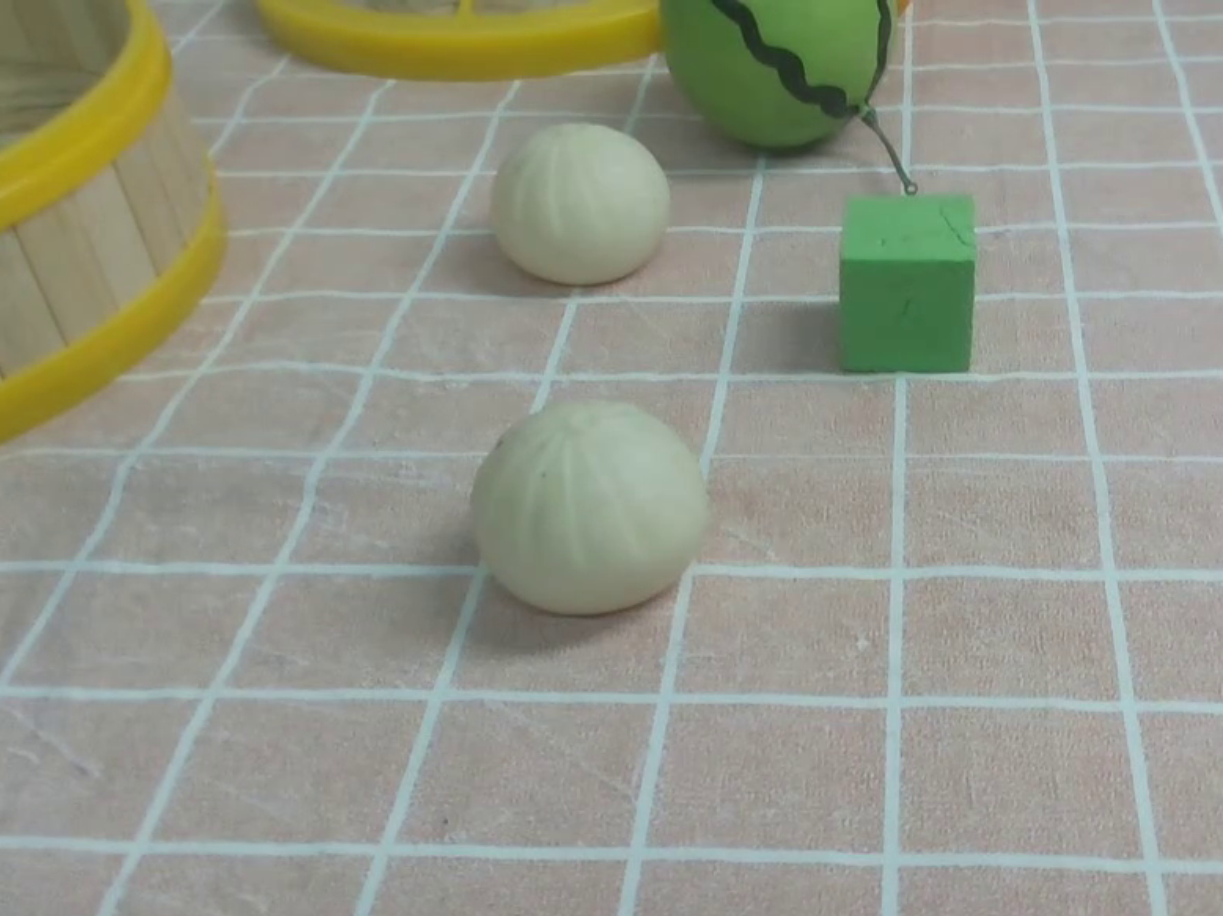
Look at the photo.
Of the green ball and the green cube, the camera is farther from the green ball.
